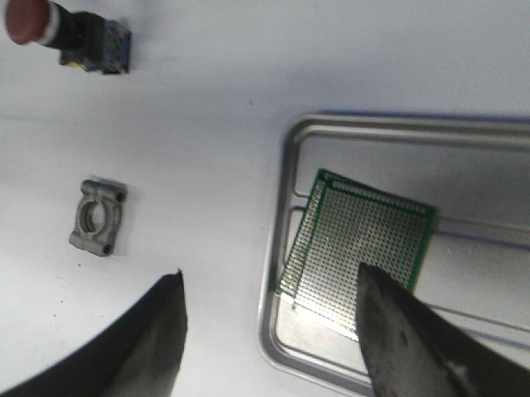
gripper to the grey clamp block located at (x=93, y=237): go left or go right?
left

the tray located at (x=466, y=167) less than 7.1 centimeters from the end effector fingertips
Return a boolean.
false

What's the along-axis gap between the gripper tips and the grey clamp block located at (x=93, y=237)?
17.9 centimeters

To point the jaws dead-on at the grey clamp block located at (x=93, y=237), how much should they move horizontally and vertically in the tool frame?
left by 13.2 centimeters, down by 7.2 centimeters

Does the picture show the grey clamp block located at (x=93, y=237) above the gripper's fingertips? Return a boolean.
true

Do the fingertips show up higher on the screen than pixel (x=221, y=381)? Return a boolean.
true

